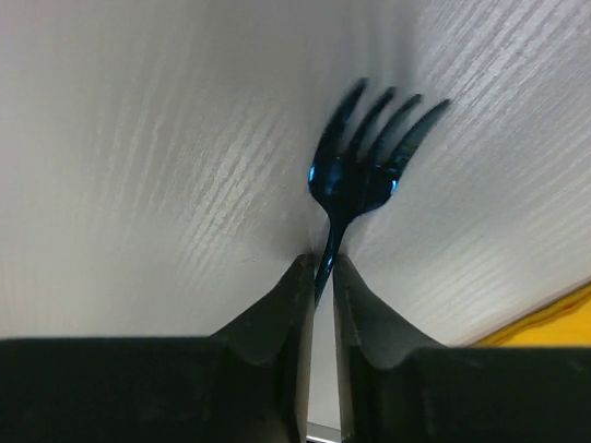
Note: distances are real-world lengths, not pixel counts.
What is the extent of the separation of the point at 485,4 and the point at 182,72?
6.4 centimetres

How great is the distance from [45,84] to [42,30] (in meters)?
0.015

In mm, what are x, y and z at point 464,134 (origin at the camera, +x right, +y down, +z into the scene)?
(40, -20, 97)

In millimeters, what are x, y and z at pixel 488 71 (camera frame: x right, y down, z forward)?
(40, -31, 85)

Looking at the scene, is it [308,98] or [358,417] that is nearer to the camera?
[358,417]

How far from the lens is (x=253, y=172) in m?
0.118

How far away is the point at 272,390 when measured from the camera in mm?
48

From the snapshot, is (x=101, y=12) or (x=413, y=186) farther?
(x=413, y=186)

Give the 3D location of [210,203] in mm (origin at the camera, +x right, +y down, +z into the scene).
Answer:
(-26, -6, 130)

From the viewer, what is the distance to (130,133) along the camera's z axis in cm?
11.3

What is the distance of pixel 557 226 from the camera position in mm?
116

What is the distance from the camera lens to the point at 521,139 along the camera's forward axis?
9.6 cm

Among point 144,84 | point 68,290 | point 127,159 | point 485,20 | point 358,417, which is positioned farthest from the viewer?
point 68,290

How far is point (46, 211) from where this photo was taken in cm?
14.6

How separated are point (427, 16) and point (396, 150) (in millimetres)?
33

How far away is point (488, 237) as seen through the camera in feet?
0.406

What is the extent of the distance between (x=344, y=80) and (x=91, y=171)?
8.0cm

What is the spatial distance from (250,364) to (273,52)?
2.69 inches

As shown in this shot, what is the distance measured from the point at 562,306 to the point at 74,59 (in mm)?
164

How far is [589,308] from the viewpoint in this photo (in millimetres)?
139

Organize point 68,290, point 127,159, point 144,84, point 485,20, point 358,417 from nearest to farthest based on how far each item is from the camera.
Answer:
point 358,417, point 485,20, point 144,84, point 127,159, point 68,290

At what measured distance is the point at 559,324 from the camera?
0.149 meters

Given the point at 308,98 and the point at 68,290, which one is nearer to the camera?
the point at 308,98
